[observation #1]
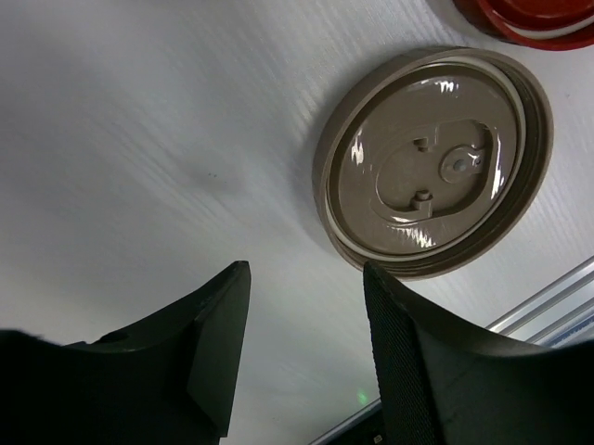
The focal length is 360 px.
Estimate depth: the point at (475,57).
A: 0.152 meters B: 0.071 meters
A
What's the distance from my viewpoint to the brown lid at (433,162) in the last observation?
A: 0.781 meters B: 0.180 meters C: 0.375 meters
B
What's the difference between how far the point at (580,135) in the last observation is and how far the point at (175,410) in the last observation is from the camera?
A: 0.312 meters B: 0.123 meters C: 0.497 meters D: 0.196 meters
B
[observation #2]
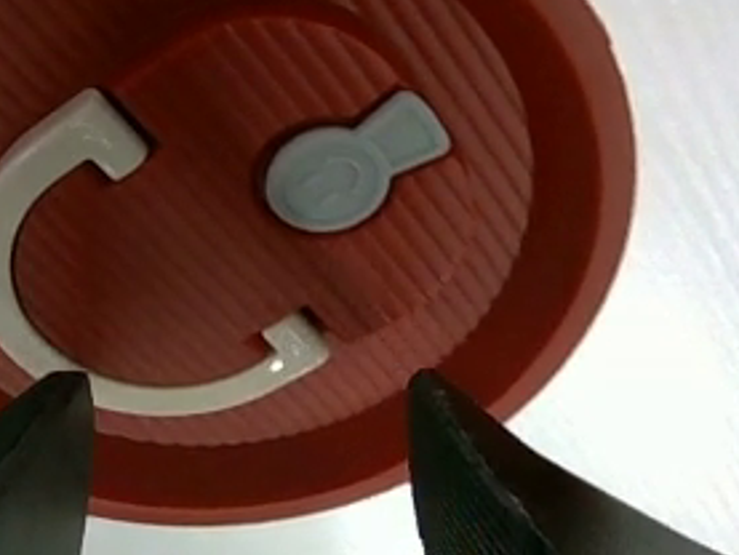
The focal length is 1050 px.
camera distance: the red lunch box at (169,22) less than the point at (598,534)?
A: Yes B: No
B
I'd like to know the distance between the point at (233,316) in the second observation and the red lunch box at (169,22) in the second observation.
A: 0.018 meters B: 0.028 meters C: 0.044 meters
C
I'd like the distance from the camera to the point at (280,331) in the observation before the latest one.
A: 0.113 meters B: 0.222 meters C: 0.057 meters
B
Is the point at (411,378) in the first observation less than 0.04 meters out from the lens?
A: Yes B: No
B
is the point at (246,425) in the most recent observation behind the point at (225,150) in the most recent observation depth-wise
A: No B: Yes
B
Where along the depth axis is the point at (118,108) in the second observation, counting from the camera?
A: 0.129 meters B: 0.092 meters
A
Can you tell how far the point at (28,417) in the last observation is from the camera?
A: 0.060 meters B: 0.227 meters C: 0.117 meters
C
